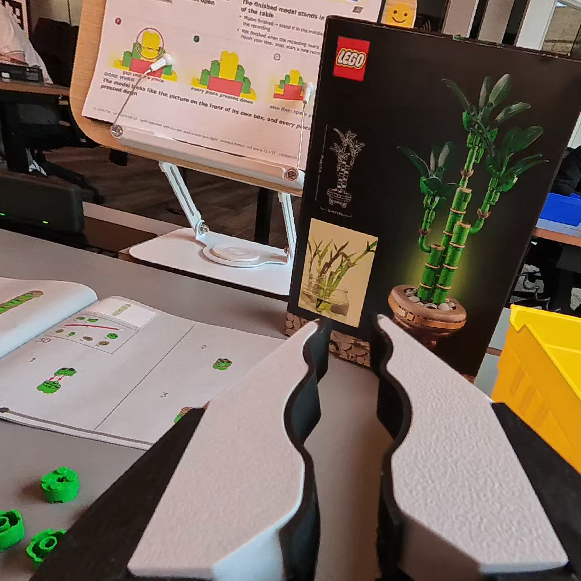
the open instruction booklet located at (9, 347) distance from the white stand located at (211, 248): 30.4cm
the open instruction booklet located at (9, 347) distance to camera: 35.6cm
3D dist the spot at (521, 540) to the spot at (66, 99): 303.0cm
